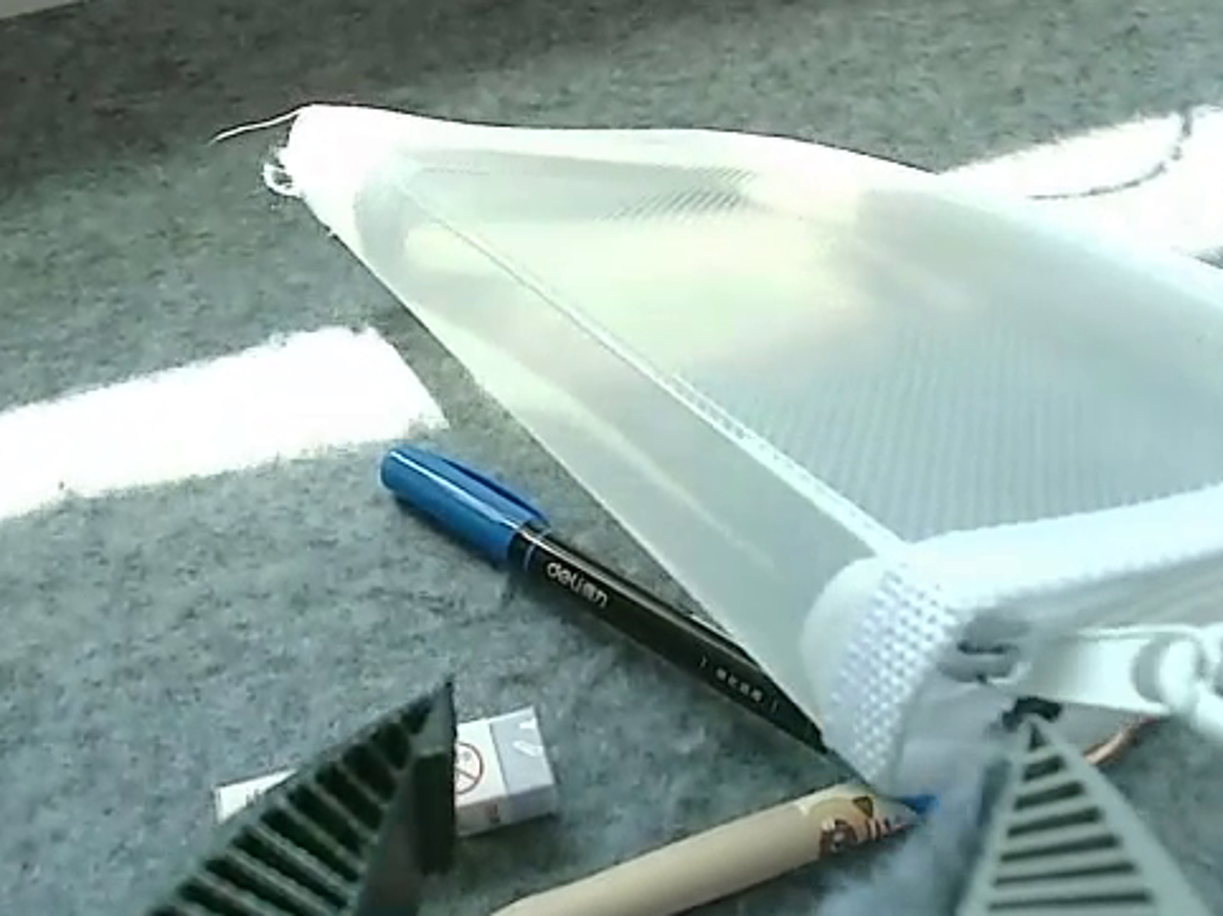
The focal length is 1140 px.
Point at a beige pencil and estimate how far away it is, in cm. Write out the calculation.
Location: (701, 869)
Edge pixels: (662, 849), (684, 908)
Apparent span = √((684 − 662)² + (908 − 849)²) = 63 px
Actual span ≈ 1.0 cm
Depth = focal length × actual span / apparent span = 1140 × 1.0 / 63 = 18.1 cm
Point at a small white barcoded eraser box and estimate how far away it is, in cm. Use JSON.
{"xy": [503, 770], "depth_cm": 20.1}
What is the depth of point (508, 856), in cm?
20.9
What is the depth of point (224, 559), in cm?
25.6
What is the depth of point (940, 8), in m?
0.35
